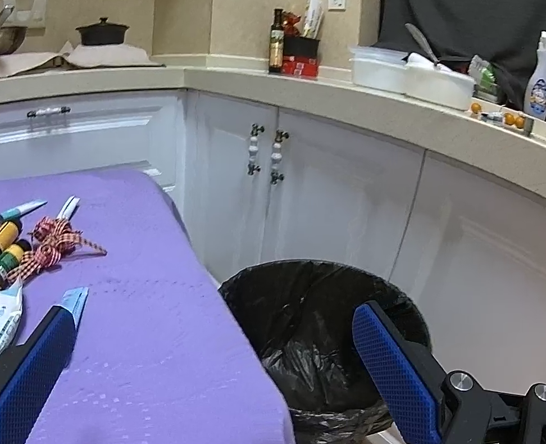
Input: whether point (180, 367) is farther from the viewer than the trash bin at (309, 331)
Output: No.
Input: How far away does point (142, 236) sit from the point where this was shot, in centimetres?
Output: Roughly 37.5 centimetres.
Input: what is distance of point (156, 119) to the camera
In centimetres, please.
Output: Approximately 95.8 centimetres.
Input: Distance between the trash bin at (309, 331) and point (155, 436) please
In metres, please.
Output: My estimate is 0.377 metres.
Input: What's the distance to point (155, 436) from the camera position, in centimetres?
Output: Its depth is about 16.8 centimetres.
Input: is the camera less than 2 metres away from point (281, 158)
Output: Yes.
